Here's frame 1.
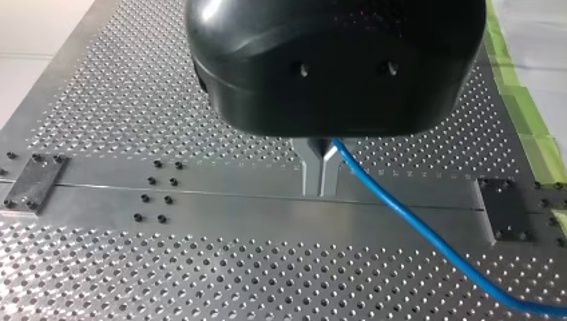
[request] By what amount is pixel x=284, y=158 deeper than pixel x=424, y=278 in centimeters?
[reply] It's 11.6 centimetres deeper.
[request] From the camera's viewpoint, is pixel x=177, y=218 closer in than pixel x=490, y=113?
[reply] Yes
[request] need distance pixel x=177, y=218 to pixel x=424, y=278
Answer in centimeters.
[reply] Somewhere around 31.0 centimetres.
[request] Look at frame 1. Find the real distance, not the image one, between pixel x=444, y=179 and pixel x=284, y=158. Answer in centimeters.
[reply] 22.7 centimetres
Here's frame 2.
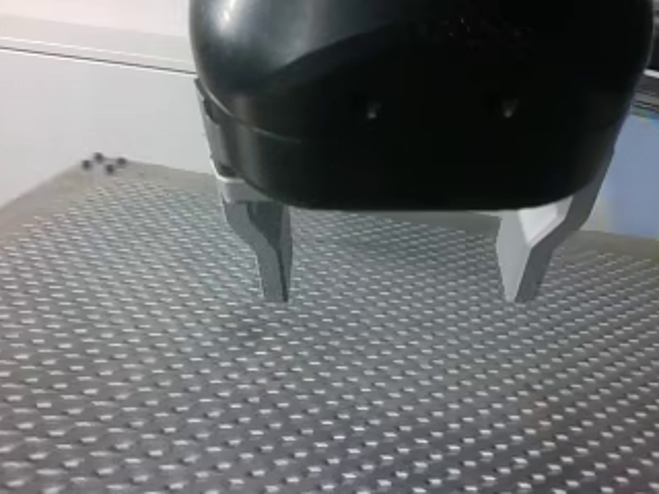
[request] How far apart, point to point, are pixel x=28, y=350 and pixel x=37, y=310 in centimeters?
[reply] It comes to 5.4 centimetres.
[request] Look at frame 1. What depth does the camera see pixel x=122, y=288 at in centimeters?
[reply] Roughly 46.0 centimetres from the viewpoint.
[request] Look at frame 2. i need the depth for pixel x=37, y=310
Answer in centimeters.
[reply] Estimated at 48.1 centimetres.
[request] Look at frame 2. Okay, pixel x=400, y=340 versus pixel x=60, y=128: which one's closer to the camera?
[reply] Pixel x=400, y=340 is nearer the lens.
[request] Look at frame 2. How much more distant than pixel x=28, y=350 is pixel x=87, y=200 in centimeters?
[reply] Close to 24.2 centimetres.
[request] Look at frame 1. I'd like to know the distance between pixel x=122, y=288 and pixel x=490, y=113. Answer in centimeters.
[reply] Straight line: 59.3 centimetres.
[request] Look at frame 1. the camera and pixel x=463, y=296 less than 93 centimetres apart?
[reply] Yes
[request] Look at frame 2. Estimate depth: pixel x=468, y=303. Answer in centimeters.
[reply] About 54.8 centimetres.
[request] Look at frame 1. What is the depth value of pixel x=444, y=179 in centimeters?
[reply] 56.8 centimetres or so.
